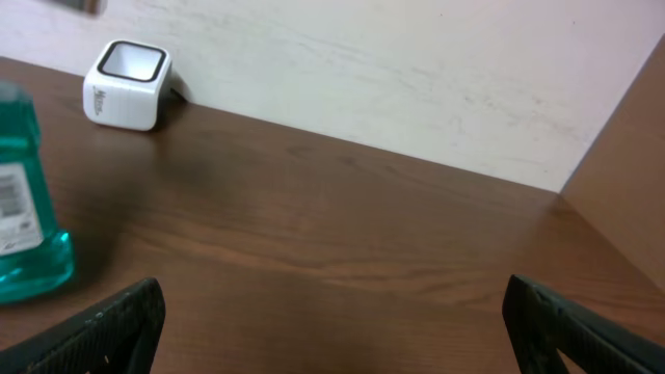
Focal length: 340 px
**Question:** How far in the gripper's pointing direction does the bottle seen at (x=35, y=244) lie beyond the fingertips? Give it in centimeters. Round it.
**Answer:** Approximately 11 cm

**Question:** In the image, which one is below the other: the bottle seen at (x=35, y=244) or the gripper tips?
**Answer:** The gripper tips

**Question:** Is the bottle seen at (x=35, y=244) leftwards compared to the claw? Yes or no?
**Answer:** Yes

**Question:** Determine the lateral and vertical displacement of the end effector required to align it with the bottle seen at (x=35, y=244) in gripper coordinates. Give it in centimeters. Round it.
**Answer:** Left by 20 cm, down by 6 cm

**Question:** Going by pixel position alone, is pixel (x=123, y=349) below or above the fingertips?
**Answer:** Below

